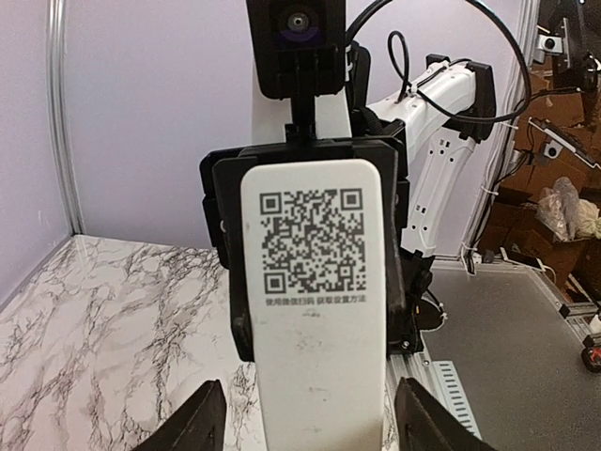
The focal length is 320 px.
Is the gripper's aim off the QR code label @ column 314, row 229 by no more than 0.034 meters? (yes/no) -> no
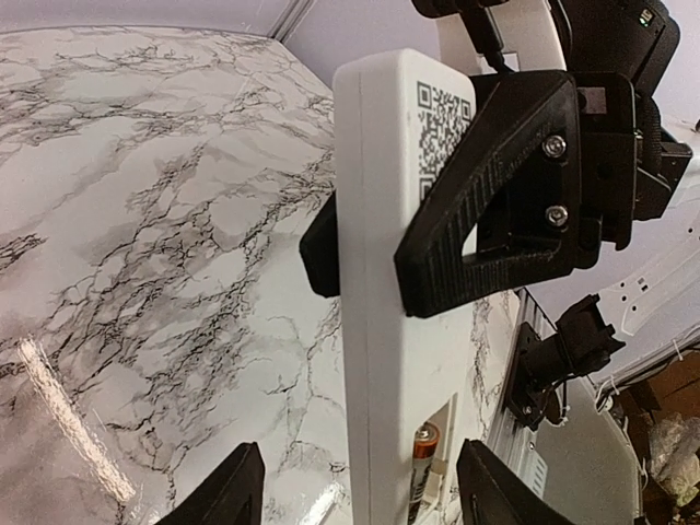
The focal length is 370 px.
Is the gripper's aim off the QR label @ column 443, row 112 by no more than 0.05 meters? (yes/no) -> no
